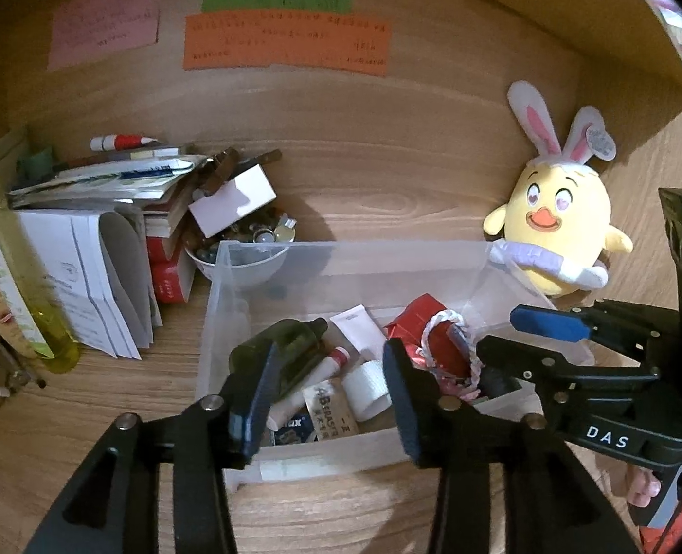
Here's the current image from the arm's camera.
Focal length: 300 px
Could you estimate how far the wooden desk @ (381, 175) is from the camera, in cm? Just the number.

33.3

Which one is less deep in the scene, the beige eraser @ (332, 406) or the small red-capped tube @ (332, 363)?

beige eraser

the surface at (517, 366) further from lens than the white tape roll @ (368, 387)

no

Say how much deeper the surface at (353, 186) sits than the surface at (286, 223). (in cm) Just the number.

5.0

